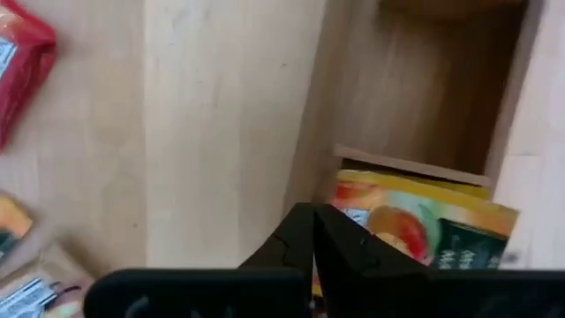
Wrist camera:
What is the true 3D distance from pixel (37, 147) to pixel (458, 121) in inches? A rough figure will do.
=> Around 9in
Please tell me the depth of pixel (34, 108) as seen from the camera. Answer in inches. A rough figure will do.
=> Around 5in
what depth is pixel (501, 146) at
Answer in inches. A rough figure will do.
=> Around 7in
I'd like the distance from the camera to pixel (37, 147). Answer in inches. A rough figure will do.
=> Around 5in
